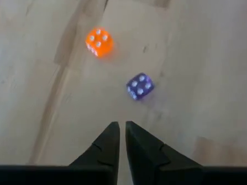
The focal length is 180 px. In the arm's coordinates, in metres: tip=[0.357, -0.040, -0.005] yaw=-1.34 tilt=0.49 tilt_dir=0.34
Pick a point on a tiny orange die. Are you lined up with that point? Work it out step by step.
Tiny orange die: at (98, 42)
Going straight down, the gripper lands at: (122, 127)
Offset right in the picture: about -0.015 m
Offset up in the picture: about 0.055 m
Picture right, in the arm's axes = (cos(yaw), sin(yaw)) = (cos(-1.34), sin(-1.34)) = (0.229, -0.973)
Picture up, in the arm's axes = (-sin(yaw), cos(yaw)) = (0.973, 0.229)
Move = offset right * picture right + offset up * picture up = -0.015 * (0.229, -0.973) + 0.055 * (0.973, 0.229) = (0.050, 0.027) m
Target = tip + move = (0.357, -0.040) + (0.050, 0.027) = (0.407, -0.013) m
Length of the move = sqrt(0.050^2 + 0.027^2) = 0.057 m
Lined up (within 0.02 m)? 0.057 >= 0.02, so no
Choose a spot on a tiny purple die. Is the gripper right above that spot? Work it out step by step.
Tiny purple die: at (139, 87)
Going straight down, the gripper lands at: (122, 127)
Offset right in the picture: about 0.010 m
Offset up in the picture: about 0.025 m
Picture right, in the arm's axes = (cos(yaw), sin(yaw)) = (cos(-1.34), sin(-1.34)) = (0.229, -0.973)
Picture up, in the arm's axes = (-sin(yaw), cos(yaw)) = (0.973, 0.229)
Move = offset right * picture right + offset up * picture up = 0.010 * (0.229, -0.973) + 0.025 * (0.973, 0.229) = (0.027, -0.004) m
Target = tip + move = (0.357, -0.040) + (0.027, -0.004) = (0.384, -0.044) m
Length of the move = sqrt(0.027^2 + (-0.004)^2) = 0.027 m
Lined up (within 0.02 m)? 0.027 >= 0.02, so no
